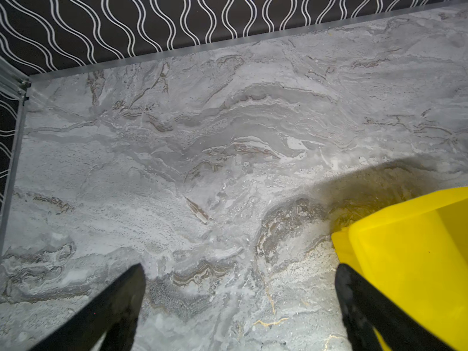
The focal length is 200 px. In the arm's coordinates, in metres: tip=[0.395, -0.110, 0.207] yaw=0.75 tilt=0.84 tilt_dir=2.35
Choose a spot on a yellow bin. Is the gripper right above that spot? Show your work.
Yellow bin: at (437, 250)
Going straight down, the gripper lands at: (245, 259)
Gap right in the image ≈ 0.266 m
Gap up in the image ≈ 0.007 m
Image right, in the arm's axes = (cos(yaw), sin(yaw)) = (cos(0.75), sin(0.75)) = (0.732, 0.682)
Image up, in the arm's axes = (-sin(yaw), cos(yaw)) = (-0.682, 0.732)
Move = gap right × image right + gap up × image up = 0.266 × (0.732, 0.682) + 0.007 × (-0.682, 0.732) = (0.190, 0.187) m
New position = tip + move = (0.395, -0.110) + (0.190, 0.187) = (0.585, 0.077) m
Length of the move = √(0.190² + 0.187²) = 0.267 m
Lined up (within 0.02 m)? 0.267 ≥ 0.02, so no
